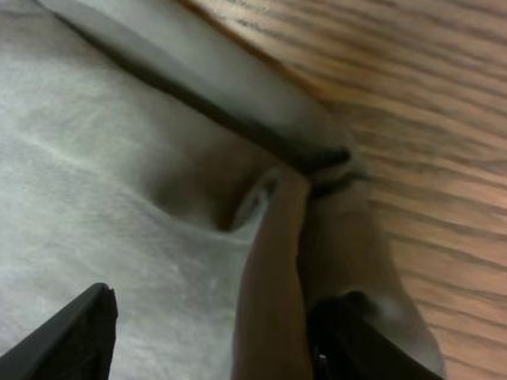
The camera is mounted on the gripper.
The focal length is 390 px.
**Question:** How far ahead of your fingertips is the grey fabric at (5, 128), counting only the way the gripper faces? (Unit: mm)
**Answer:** 40 millimeters.

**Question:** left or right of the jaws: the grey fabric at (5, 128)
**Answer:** Left.

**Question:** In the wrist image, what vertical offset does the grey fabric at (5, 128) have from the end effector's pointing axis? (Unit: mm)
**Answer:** 31 millimeters up.

